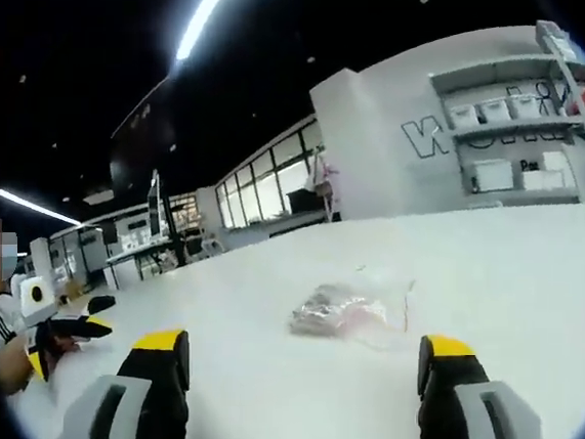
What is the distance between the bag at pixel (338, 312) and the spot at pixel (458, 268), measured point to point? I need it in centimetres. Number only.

17.6

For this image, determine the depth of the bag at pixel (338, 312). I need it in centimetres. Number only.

21.3

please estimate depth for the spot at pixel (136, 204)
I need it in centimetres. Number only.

497.8

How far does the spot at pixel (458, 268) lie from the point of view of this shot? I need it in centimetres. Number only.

22.1

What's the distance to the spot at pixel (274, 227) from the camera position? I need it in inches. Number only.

101.9

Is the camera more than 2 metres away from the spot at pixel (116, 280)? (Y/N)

Y

